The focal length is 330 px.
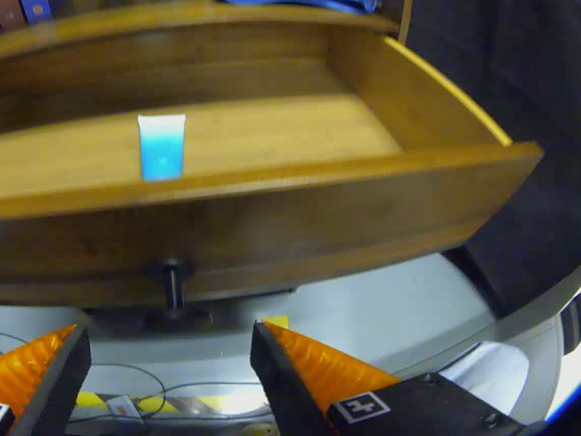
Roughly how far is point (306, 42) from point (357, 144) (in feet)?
0.628

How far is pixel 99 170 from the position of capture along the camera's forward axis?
0.259 metres

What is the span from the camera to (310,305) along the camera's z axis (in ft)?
3.236

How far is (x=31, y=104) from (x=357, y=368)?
44.2cm

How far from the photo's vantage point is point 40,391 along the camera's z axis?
0.068m

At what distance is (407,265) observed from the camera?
1151mm

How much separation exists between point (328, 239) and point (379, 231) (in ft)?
0.116

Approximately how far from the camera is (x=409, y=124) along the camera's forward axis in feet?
1.023

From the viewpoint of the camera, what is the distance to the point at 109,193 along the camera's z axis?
0.382 ft

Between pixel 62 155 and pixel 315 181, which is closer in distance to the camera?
pixel 315 181

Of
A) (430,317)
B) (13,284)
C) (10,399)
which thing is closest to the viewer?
(10,399)

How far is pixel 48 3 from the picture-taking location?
0.871 ft

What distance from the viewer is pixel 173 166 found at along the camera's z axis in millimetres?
269

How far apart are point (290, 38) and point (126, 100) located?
0.763ft

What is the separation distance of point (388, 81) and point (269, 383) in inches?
12.94

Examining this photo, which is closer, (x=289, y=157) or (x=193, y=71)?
(x=289, y=157)

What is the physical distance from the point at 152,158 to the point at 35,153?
130mm

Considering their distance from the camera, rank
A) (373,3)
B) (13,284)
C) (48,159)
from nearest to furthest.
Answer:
(13,284), (48,159), (373,3)

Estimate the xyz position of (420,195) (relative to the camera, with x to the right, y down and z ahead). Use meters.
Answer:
(0.074, -0.012, 0.177)

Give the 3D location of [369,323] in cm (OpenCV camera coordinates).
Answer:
(27.2, 37.1, 100.1)

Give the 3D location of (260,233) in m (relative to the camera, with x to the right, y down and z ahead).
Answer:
(-0.014, 0.008, 0.160)

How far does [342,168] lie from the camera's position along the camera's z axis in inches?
5.73

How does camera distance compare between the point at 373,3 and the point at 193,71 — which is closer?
the point at 373,3
